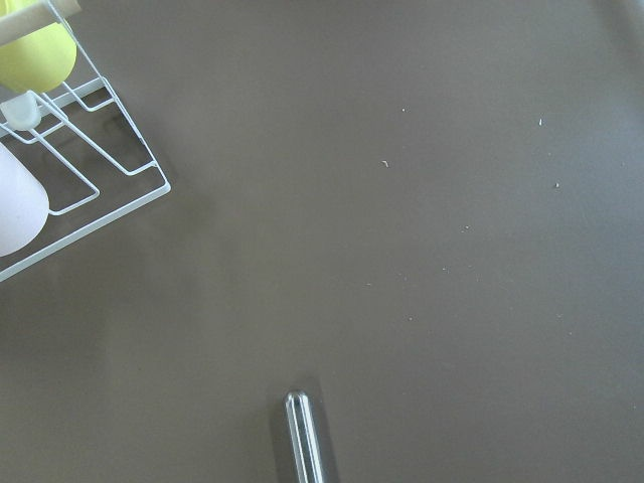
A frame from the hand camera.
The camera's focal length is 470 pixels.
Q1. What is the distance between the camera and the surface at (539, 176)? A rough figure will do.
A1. roughly 48 cm

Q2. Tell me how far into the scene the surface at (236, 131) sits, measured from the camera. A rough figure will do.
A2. roughly 47 cm

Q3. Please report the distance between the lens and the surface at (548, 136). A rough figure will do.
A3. roughly 49 cm

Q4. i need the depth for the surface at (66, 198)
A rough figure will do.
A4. roughly 43 cm

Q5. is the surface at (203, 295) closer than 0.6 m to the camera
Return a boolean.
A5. true

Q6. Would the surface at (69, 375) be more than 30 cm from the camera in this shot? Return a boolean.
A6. true

